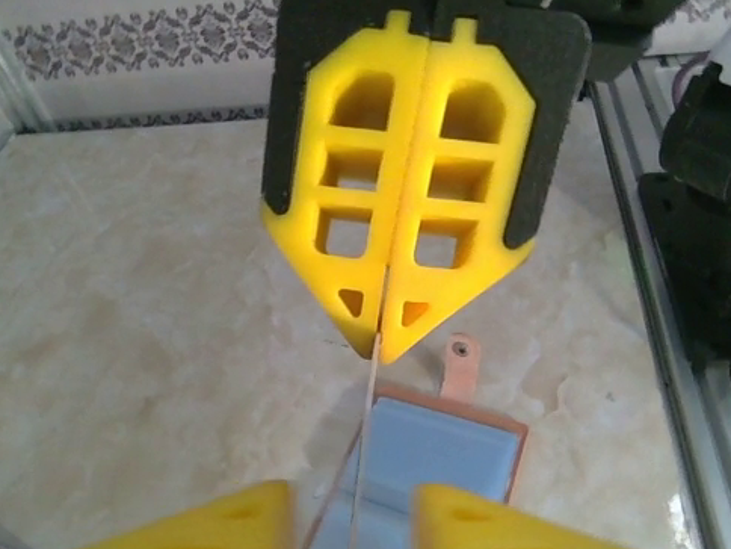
Operator: How far off is point (x=330, y=341) from whoever took this picture? Use a full sentence.
Robot: From the look of it, point (x=330, y=341) is 45.6 centimeters from the camera.
Operator: What's the spatial distance between point (x=236, y=91) and point (x=505, y=345)? Use a full sentence.
Robot: The Euclidean distance from point (x=236, y=91) to point (x=505, y=345) measures 51.6 centimeters.
Operator: Determine whether point (x=680, y=150) is located at a distance greater than 20 centimeters from the camera.
Robot: yes
Operator: Which is nearer in depth, point (x=289, y=148) or point (x=701, y=6)? Use a full sentence.
Robot: Of the two, point (x=289, y=148) and point (x=701, y=6), the one nearest the camera is point (x=289, y=148).
Operator: Not the pixel distance, the real one: how far is point (x=680, y=150) from point (x=138, y=68)? Tell me briefly.
Robot: Straight-line distance, point (x=680, y=150) to point (x=138, y=68): 64.7 centimeters.
Operator: Tell me how far into the scene point (x=236, y=91) sits, measured from the camera. Use a full sentence.
Robot: The distance between the lens and point (x=236, y=91) is 76.7 centimeters.
